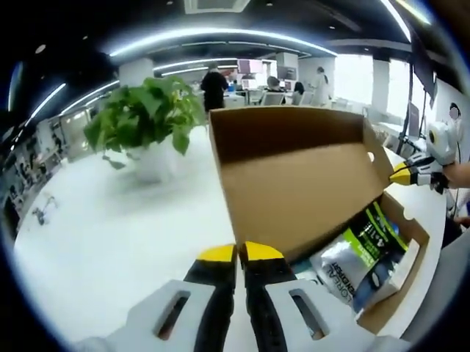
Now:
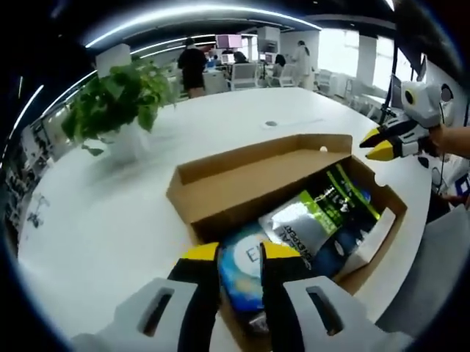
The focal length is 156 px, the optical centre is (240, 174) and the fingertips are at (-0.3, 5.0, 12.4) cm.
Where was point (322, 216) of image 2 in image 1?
[362, 252]
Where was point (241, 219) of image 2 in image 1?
[293, 257]
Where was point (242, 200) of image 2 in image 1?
[293, 236]
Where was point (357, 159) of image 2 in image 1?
[388, 195]
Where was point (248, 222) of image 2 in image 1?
[300, 261]
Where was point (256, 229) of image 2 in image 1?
[306, 267]
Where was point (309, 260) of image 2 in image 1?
[352, 293]
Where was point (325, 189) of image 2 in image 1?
[364, 226]
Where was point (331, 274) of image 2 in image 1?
[367, 303]
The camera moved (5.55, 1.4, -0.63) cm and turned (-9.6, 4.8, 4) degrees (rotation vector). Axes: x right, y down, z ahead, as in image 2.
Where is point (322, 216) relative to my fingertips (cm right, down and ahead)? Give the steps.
Match in image 1: (362, 252)
Lens distortion: too large to triangulate
Estimated depth: about 18.1 cm
Right of the camera: about 10.8 cm
Down from the camera: about 5.6 cm
From the fingertips = (right, down, depth) - fingertips = (10.8, 5.6, 18.1) - (-0.3, 5.0, 12.4) = (11.1, 0.6, 5.7) cm
Between the fingers? no
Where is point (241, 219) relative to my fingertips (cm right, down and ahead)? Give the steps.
Match in image 1: (293, 257)
Lens distortion: too large to triangulate
Estimated depth: about 18.6 cm
Right of the camera = (x - centre x) * depth / focal length = (241 - 240) * 18.6 / 156 = 0.1 cm
Down from the camera = (y - centre y) * depth / focal length = (219 - 174) * 18.6 / 156 = 5.4 cm
From the fingertips = (right, down, depth) - fingertips = (0.1, 5.4, 18.6) - (-0.3, 5.0, 12.4) = (0.4, 0.4, 6.2) cm
Between the fingers? no
